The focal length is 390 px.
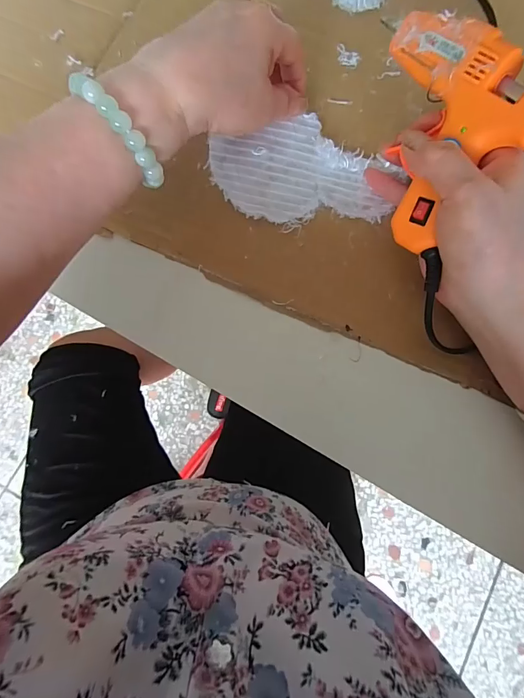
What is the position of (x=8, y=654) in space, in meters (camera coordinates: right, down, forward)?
(-0.099, 0.119, 0.177)

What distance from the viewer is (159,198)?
278 mm

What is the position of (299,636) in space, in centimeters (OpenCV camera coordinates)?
(2.1, 14.8, 22.1)

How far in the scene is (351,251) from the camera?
0.26 metres

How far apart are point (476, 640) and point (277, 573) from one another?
1025 mm

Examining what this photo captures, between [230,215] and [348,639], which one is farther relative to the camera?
[230,215]

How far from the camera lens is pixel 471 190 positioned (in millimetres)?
178

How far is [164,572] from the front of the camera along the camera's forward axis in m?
0.23

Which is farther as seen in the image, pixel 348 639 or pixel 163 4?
pixel 163 4

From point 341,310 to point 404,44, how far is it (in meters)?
0.17

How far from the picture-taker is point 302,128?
27.1 centimetres

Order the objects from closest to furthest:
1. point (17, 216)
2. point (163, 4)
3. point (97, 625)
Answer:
point (17, 216) < point (97, 625) < point (163, 4)

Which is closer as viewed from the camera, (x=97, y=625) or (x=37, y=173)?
(x=37, y=173)

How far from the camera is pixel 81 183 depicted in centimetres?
18.6

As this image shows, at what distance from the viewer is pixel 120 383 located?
56.3 cm

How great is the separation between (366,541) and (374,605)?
841 millimetres

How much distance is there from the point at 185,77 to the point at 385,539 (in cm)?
106.2

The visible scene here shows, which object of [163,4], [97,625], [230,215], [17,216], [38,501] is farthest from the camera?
[38,501]

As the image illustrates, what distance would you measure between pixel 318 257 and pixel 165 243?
11.0cm

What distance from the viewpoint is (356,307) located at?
0.863ft

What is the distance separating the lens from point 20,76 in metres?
0.30

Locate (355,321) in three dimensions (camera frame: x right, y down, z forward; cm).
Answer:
(6.5, -2.1, 26.3)

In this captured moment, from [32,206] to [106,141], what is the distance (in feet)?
0.15
